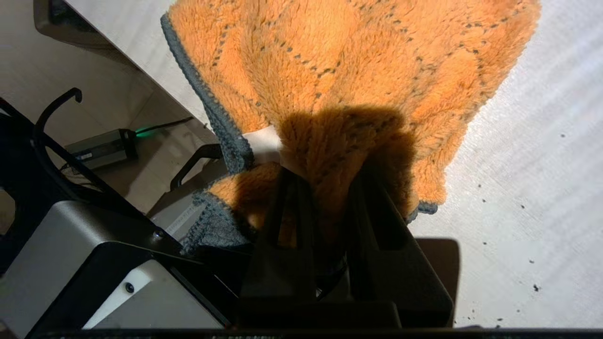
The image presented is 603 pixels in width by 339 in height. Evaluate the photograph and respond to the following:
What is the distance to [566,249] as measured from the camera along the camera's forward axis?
0.137 meters

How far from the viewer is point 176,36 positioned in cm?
11.7

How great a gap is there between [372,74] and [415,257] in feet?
0.216

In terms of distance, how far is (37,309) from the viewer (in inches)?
10.30

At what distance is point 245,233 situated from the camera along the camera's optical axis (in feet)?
0.403

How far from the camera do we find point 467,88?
4.20 inches

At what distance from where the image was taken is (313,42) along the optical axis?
0.357 feet

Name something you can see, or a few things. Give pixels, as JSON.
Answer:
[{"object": "orange cloth", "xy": [348, 70]}]

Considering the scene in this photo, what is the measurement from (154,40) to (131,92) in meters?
0.933

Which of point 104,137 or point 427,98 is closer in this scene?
point 427,98

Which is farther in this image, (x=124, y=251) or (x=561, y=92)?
(x=124, y=251)

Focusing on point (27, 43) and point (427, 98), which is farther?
point (27, 43)

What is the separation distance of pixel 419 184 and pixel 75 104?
1.161m

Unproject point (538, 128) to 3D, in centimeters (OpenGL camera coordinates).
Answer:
(10.6, 1.9, -13.5)

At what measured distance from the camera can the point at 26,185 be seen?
0.842 ft

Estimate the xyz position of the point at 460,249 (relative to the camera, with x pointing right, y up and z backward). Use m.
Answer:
(0.075, -0.037, -0.144)

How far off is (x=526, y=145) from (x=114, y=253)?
293 mm

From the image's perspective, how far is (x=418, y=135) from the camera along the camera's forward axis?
0.361 feet
